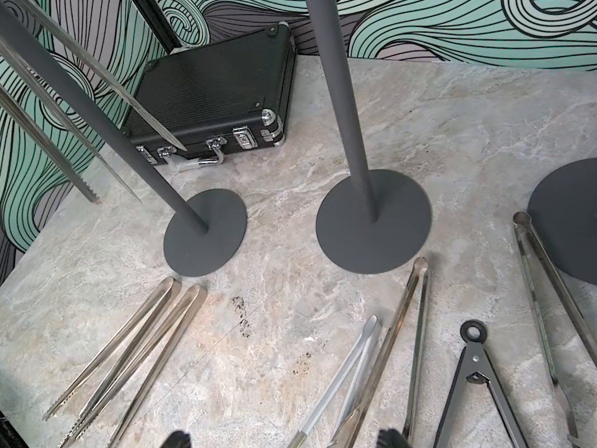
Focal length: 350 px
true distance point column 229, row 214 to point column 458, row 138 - 0.327 m
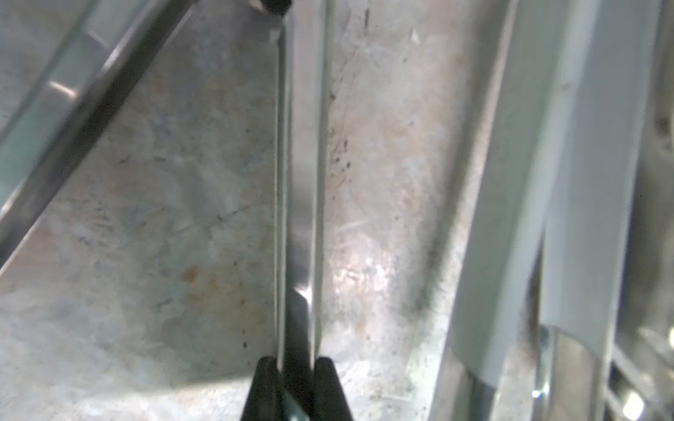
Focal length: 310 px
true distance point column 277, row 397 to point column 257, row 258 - 0.034 m
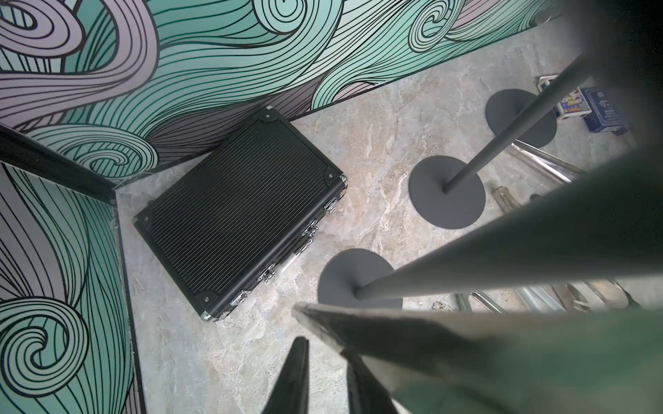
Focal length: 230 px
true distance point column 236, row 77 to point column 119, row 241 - 0.361 m
